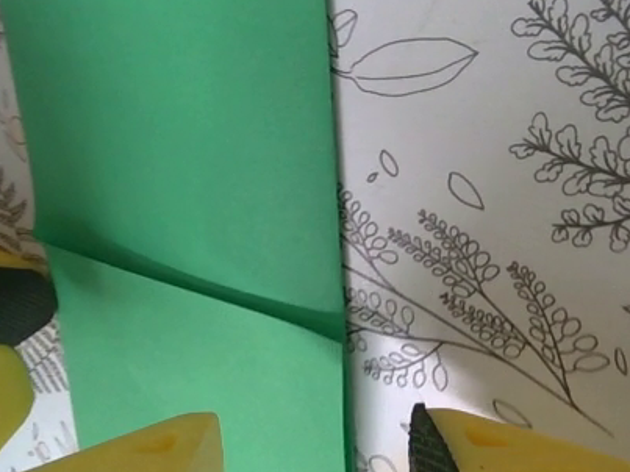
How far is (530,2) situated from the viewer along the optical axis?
7.9 cm

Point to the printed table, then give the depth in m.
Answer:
[590,143], 0.080 m

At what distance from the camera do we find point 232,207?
4.70 inches

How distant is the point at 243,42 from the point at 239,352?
0.207 feet

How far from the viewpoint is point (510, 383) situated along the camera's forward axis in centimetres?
9.8

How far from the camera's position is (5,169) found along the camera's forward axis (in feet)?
0.536

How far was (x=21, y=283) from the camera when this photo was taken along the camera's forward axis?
162mm

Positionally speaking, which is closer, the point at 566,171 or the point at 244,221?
the point at 566,171

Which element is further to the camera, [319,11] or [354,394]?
[354,394]

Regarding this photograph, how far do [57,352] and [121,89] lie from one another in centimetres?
8.6

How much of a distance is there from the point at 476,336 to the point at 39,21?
0.384 feet

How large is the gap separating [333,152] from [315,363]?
0.137 ft

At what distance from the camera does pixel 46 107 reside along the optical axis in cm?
14.5

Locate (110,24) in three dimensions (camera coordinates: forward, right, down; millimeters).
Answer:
(124, -43, -44)

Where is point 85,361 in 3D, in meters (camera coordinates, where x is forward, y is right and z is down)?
(0.167, -0.062, 0.034)

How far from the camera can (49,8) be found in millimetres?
134

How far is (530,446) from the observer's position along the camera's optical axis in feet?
0.253

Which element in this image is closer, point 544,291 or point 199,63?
point 544,291
